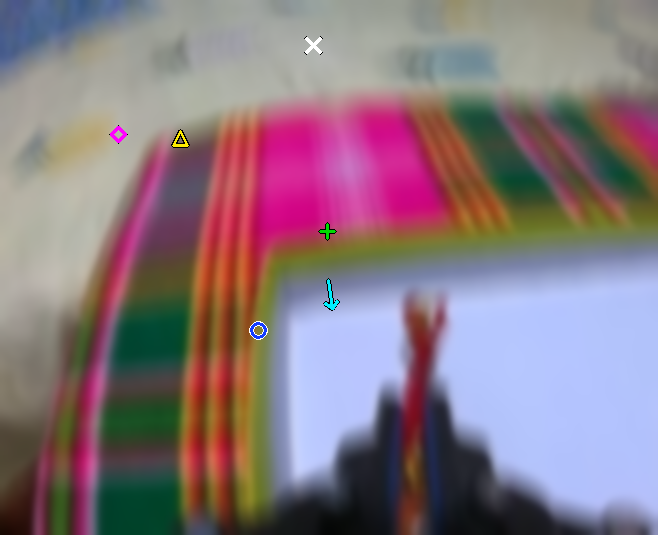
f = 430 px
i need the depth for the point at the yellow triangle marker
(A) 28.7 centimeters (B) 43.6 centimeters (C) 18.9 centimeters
A
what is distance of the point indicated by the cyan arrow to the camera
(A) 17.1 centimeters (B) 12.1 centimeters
A
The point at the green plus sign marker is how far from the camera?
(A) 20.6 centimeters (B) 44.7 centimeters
A
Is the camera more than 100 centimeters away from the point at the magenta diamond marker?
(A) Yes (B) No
B
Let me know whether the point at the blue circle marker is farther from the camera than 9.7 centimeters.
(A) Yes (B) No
A
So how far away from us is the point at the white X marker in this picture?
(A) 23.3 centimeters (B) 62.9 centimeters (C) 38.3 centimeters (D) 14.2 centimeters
B
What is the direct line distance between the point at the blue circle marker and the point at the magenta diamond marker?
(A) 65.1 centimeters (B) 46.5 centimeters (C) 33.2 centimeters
B
